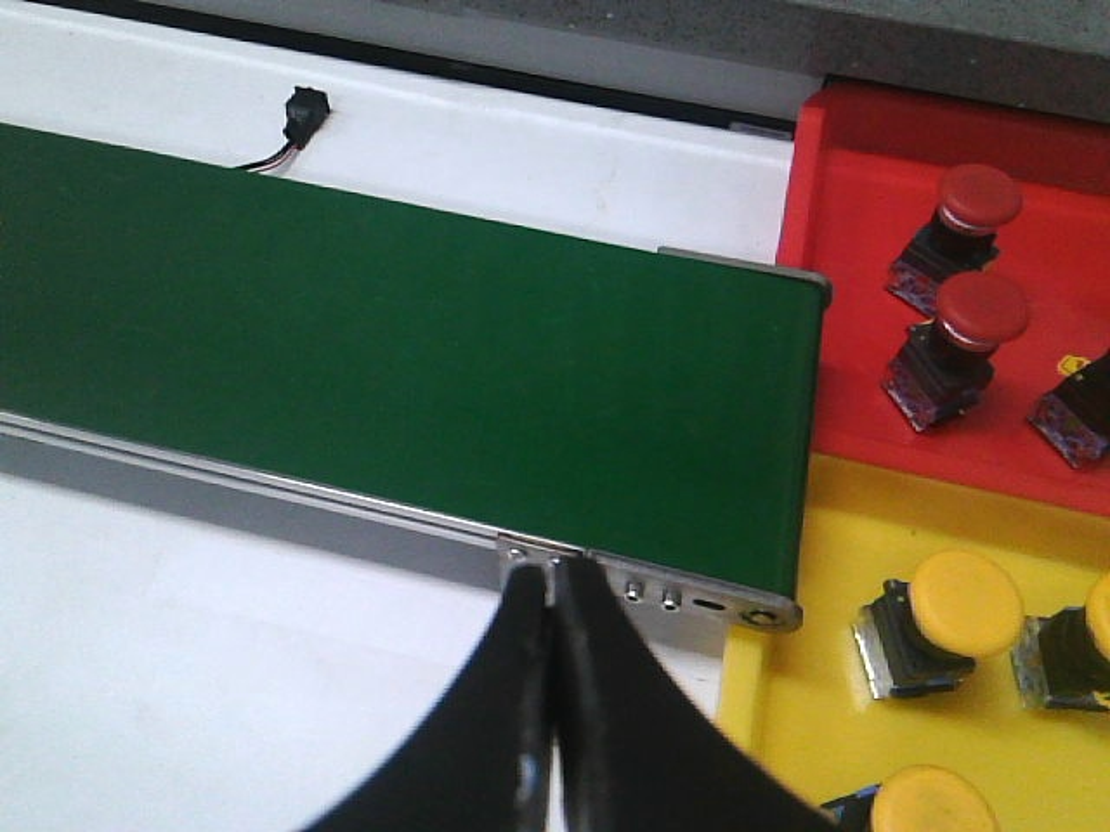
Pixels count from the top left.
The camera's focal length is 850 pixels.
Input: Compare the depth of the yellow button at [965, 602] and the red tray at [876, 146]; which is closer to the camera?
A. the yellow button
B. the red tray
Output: A.
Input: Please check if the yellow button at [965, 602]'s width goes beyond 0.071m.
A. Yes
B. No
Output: B.
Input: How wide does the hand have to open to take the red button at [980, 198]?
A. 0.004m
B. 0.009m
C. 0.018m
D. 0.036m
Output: D.
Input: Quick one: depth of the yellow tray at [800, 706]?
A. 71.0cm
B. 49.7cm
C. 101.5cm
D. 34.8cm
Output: D.
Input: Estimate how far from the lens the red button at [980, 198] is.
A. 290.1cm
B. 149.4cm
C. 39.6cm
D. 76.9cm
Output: C.
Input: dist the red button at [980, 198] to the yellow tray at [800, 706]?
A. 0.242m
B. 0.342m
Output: A.
